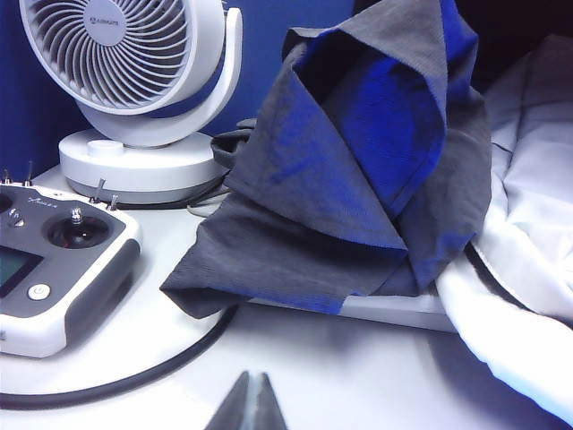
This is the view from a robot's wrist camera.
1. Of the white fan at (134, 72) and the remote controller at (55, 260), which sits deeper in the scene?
white fan
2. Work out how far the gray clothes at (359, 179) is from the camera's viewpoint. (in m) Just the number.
0.282
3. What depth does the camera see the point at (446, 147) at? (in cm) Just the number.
31.3
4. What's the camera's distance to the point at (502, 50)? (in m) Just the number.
0.522
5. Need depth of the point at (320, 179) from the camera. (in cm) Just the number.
28.1
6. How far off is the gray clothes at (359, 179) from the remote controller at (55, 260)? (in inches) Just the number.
9.0
